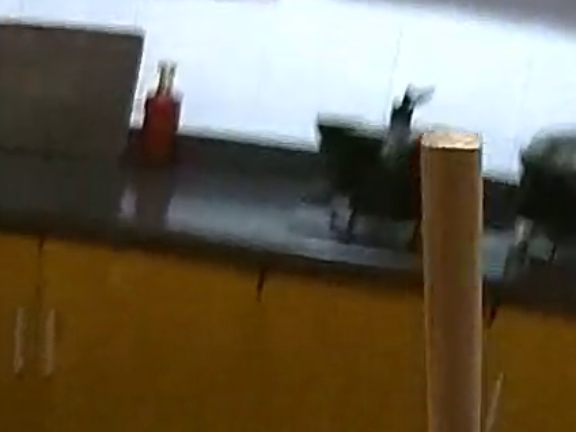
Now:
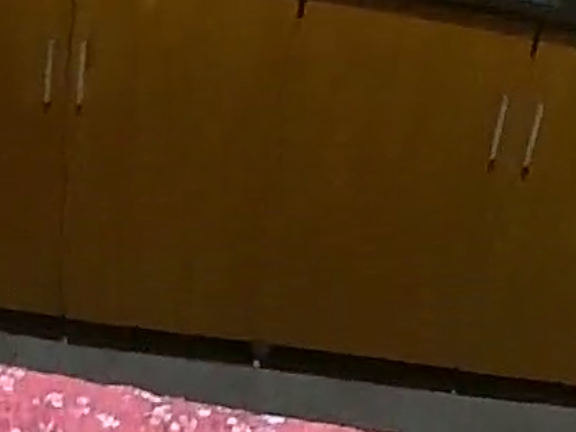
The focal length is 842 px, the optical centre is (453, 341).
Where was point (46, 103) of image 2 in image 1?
[19, 371]
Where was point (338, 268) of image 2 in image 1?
out of view
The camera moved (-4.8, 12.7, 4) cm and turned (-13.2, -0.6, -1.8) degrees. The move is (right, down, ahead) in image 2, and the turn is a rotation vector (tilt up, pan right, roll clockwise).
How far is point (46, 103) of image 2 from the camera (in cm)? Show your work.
In image 1: (19, 371)
Lens distortion: too large to triangulate
Depth ≈ 127.1 cm
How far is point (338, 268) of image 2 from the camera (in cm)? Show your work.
In image 1: out of view, so can't triangulate
Depth ≈ 148.8 cm
